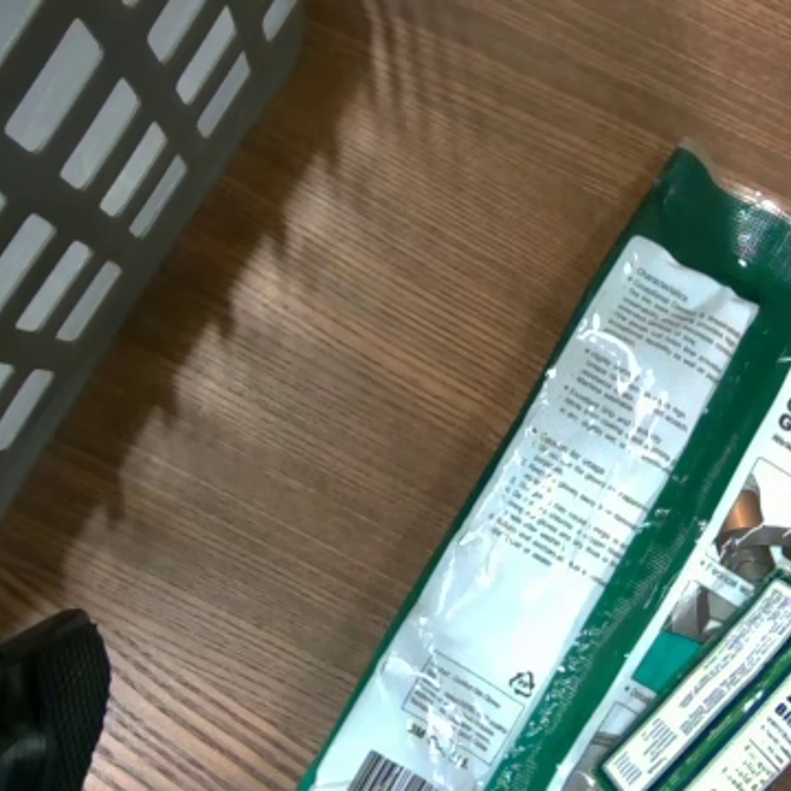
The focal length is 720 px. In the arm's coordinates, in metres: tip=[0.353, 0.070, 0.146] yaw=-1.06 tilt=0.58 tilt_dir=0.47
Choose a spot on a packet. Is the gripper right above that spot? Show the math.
Packet: pixel (532, 616)
Where the gripper would land: (463, 552)
Gap right in the picture ~ 0.022 m
Gap up in the picture ~ -0.019 m
Picture right, in the arm's axes = (cos(yaw), sin(yaw)) = (cos(-1.06), sin(-1.06)) = (0.489, -0.872)
Picture up, in the arm's axes = (-sin(yaw), cos(yaw)) = (0.872, 0.489)
Move = gap right * picture right + gap up * picture up = 0.022 * (0.489, -0.872) + (-0.019) * (0.872, 0.489) = (-0.006, -0.028) m
Goal = tip + move = (0.353, 0.070) + (-0.006, -0.028) = (0.347, 0.042) m
Length of the move = sqrt((-0.006)**2 + (-0.028)**2) = 0.029 m
Lined up (within 0.02 m)? 0.029 >= 0.02, so no
